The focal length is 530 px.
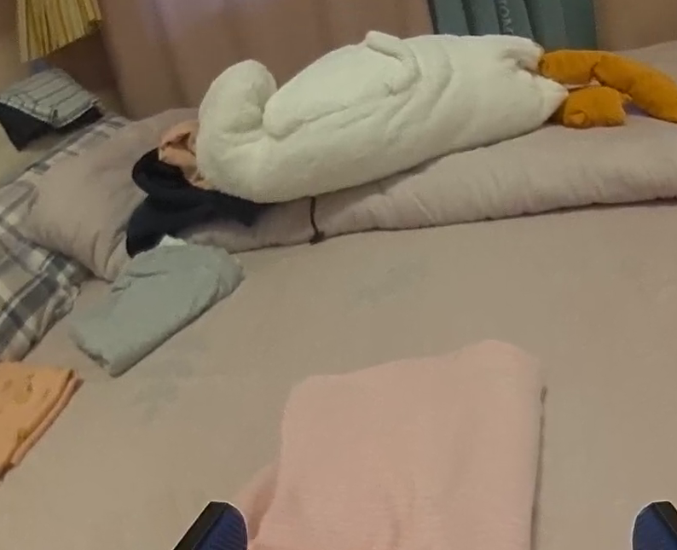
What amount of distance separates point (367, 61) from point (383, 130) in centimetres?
12.7

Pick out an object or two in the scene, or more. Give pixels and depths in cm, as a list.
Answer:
- garment (411, 511): 28.6 cm

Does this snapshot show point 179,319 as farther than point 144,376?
Yes

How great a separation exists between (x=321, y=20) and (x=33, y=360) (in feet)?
3.721

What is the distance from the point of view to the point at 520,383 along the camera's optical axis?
1.121ft

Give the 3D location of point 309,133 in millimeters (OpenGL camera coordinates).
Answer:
(-42, 186, -676)

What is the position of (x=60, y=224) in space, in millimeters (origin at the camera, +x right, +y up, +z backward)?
(-534, 114, -908)

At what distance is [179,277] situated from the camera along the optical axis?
0.732m

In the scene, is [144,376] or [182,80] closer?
[144,376]

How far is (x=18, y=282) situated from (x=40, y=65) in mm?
1059

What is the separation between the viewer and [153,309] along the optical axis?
0.684 metres

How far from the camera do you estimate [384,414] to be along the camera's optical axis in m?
0.359

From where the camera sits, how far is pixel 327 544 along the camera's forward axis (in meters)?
0.272

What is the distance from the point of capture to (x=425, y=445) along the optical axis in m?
0.325

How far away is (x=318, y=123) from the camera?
0.674 metres

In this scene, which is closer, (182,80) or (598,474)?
(598,474)

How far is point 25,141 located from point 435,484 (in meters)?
1.328

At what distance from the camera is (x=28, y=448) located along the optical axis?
551 mm
